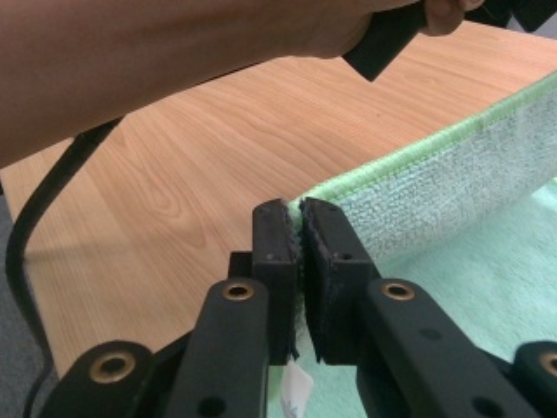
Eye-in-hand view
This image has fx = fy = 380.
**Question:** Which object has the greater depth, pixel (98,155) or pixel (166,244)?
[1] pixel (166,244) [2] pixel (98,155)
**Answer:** 2

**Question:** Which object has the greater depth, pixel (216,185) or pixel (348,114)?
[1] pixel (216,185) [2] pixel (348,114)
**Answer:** 2

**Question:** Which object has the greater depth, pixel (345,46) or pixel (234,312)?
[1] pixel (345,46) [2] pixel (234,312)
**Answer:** 1

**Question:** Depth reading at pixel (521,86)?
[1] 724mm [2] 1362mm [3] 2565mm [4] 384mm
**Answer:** 4

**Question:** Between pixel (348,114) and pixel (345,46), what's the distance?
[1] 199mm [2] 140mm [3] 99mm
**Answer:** 1

